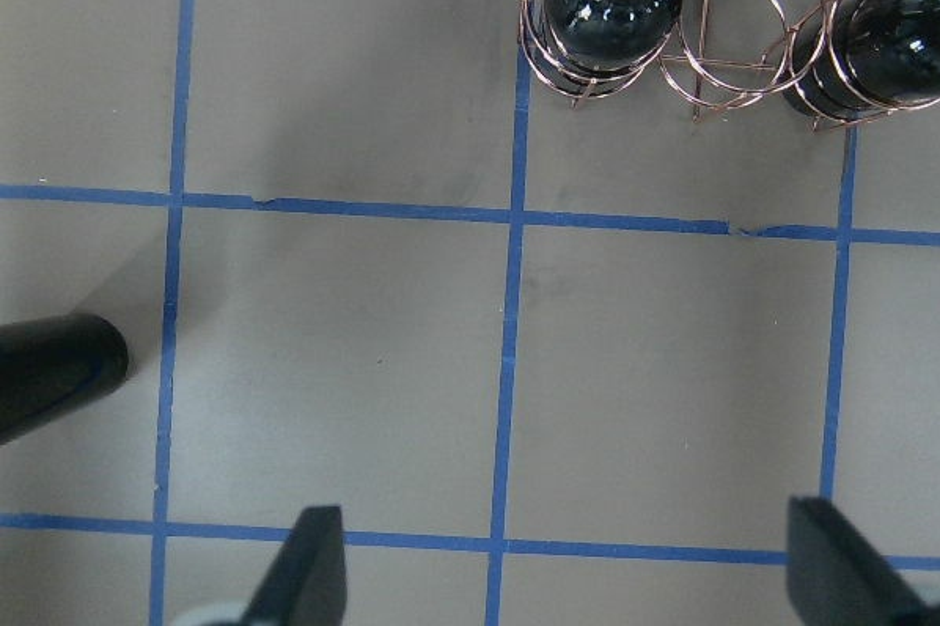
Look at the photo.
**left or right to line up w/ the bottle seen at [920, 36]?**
right

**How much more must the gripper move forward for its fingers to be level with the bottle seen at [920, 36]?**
204 mm

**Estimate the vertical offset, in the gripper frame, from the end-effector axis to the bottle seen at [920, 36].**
up 143 mm

